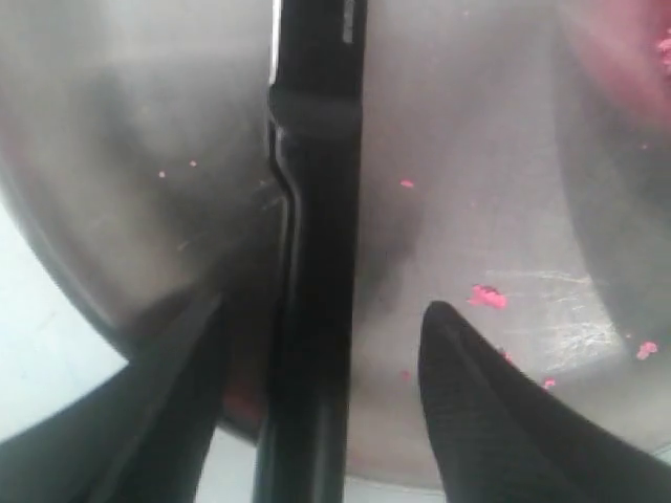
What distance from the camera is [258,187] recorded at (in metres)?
0.13

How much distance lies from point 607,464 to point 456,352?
0.03 metres

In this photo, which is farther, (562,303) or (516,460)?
(562,303)

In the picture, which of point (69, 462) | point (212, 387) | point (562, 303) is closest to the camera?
point (69, 462)

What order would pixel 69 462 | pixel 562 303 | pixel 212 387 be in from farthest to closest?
pixel 562 303, pixel 212 387, pixel 69 462

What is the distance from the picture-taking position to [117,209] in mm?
126

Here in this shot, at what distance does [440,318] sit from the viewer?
11.2 cm

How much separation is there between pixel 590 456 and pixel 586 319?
0.09 meters

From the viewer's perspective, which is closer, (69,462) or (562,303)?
(69,462)

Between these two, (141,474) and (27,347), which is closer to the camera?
(141,474)

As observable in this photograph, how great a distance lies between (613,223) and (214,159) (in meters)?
0.11

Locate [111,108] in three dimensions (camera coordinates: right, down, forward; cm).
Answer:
(-5.2, -2.8, 12.3)

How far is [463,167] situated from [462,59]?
0.091ft

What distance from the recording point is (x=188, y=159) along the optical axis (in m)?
0.13

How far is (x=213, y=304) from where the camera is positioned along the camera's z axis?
11.3cm

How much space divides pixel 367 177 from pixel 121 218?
6.2 cm

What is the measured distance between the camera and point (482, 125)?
0.14m

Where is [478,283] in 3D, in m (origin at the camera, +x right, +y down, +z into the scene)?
(0.040, 0.016, 0.144)

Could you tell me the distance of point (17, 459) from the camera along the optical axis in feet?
0.20

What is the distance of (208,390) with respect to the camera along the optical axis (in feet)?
0.34

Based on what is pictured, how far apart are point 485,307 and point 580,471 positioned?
0.08 metres

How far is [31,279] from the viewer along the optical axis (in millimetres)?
129

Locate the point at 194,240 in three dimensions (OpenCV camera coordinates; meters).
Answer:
(-0.035, 0.004, 0.129)
